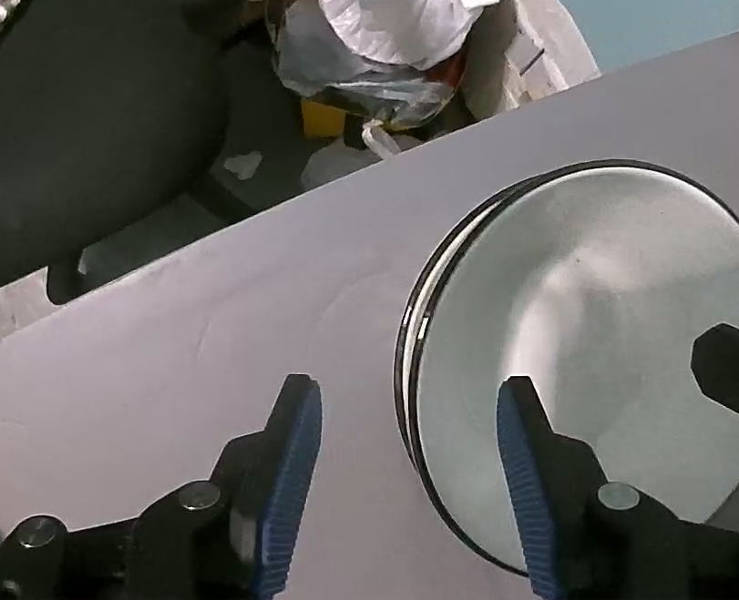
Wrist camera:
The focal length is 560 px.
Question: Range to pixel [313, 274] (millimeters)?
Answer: 196 millimeters.

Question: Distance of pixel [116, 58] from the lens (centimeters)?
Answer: 40.4 centimeters.

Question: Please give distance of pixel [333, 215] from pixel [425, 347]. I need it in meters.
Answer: 0.083 meters.

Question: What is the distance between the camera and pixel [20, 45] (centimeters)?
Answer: 40.2 centimeters.

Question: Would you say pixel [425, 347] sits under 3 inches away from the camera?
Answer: No.

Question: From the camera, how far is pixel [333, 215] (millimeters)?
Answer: 195 millimeters.

